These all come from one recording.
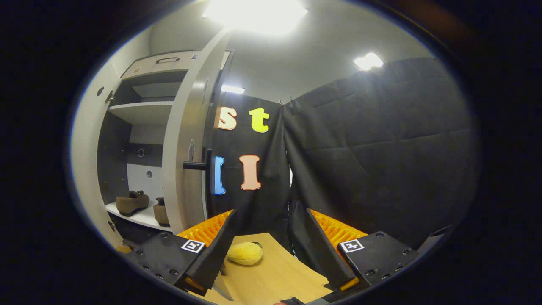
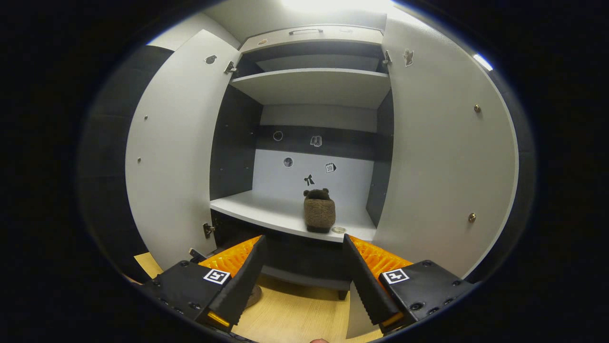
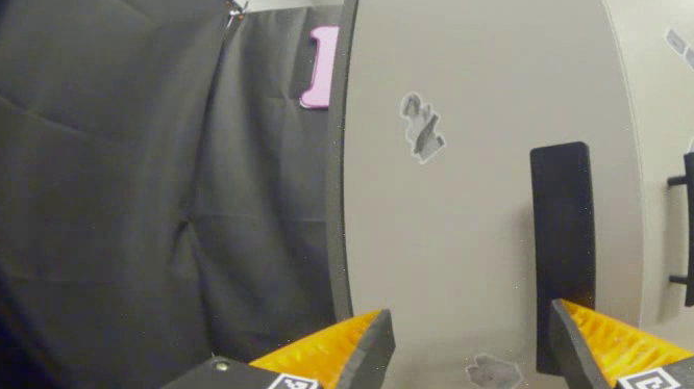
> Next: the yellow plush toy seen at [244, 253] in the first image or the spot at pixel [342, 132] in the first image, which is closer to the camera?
The yellow plush toy seen at [244, 253] in the first image
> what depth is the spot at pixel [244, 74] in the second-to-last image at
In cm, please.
41.7 centimeters
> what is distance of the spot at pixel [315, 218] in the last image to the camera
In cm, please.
94.9 centimeters
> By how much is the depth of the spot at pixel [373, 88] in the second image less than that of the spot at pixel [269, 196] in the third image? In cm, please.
60.1 centimeters
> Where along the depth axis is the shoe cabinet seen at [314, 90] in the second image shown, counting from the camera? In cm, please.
45.7 centimeters
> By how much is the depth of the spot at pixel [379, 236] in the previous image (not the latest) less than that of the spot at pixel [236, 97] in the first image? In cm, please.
84.1 centimeters
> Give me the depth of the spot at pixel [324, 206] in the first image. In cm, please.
73.8 centimeters
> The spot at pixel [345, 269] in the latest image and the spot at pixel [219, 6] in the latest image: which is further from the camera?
The spot at pixel [219, 6] in the latest image
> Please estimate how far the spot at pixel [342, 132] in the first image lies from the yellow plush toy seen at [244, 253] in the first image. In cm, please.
89.0 centimeters
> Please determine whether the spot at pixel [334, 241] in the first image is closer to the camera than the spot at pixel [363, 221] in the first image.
Yes
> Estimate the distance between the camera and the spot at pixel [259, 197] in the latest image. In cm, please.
97.4 centimeters
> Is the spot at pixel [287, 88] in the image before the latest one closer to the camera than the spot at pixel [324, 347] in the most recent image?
No
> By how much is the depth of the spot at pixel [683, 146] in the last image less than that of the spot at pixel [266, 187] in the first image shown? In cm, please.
84.9 centimeters
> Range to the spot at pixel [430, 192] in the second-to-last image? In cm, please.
13.7 centimeters
